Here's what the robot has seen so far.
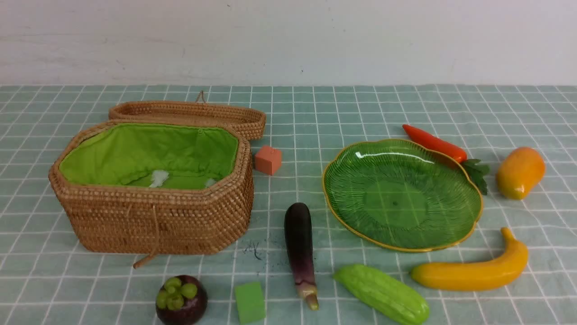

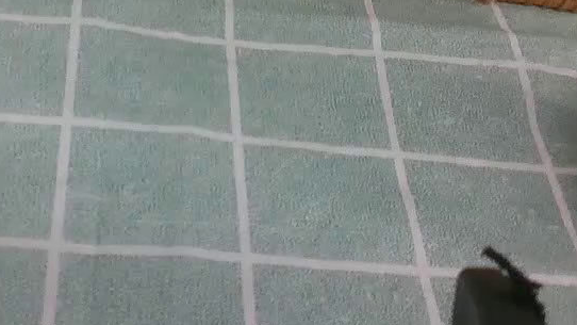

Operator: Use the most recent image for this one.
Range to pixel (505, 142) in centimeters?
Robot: ~31 cm.
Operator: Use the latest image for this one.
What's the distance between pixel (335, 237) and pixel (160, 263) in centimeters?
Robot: ~5 cm.
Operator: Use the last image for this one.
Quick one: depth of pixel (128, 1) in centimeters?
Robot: ~30 cm.
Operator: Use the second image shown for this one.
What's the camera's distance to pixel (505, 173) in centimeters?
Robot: ~30 cm.
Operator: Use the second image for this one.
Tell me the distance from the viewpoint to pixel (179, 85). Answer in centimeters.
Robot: ~28 cm.
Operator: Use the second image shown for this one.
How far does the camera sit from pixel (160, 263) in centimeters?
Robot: ~24 cm.
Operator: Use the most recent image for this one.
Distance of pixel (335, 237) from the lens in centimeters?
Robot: ~26 cm.
